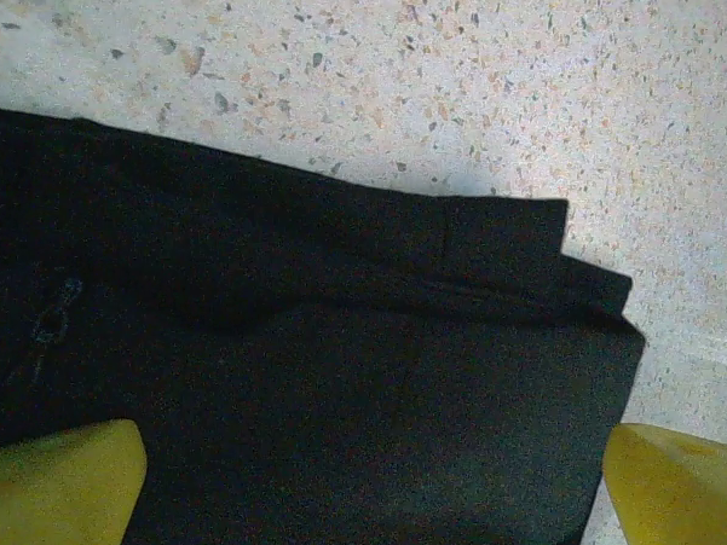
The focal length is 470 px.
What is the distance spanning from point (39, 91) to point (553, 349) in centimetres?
16.2

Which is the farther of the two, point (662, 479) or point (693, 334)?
point (693, 334)

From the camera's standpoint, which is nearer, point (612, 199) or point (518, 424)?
point (518, 424)

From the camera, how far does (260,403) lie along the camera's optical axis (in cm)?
10.9

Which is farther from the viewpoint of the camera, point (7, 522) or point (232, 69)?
point (232, 69)

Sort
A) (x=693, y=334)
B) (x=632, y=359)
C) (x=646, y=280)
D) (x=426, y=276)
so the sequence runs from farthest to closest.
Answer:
(x=693, y=334), (x=646, y=280), (x=632, y=359), (x=426, y=276)

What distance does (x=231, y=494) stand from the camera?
109mm

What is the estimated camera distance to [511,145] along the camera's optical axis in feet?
0.509

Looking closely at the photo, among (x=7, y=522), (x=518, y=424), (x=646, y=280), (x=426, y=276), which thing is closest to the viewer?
(x=7, y=522)

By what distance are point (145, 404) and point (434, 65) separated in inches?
4.40

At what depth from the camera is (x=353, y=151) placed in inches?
4.76

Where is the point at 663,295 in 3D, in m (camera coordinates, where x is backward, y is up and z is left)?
(-0.246, -0.012, -0.159)

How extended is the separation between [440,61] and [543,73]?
0.157 feet

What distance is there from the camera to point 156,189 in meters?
0.092

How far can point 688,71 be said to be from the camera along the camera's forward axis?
0.714 feet

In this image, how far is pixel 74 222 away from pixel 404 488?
11.3 cm

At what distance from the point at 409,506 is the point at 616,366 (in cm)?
10.6

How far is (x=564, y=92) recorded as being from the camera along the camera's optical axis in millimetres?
166

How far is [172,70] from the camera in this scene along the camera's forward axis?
0.306 ft

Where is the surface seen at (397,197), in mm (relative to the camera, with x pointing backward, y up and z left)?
(-126, 20, -9)

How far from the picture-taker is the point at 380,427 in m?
0.132

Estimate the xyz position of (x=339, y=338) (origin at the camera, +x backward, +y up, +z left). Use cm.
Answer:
(-12.0, -1.7, 0.6)

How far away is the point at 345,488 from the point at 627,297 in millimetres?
151
